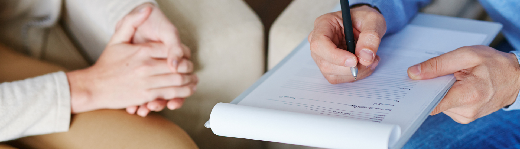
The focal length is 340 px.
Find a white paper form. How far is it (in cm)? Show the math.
Pixel: (366, 91)
Edges: (237, 103), (485, 37)
Span in pixels = sqrt((485 - 237)^2 + (103 - 37)^2) = 257 px
Physical span: about 27.0 cm
Distance = focal length * physical span / span in pixels = 340 * 27.0 / 257 = 35.7 cm
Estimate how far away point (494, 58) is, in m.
0.367
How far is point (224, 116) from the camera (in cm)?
30.0
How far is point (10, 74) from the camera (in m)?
0.484
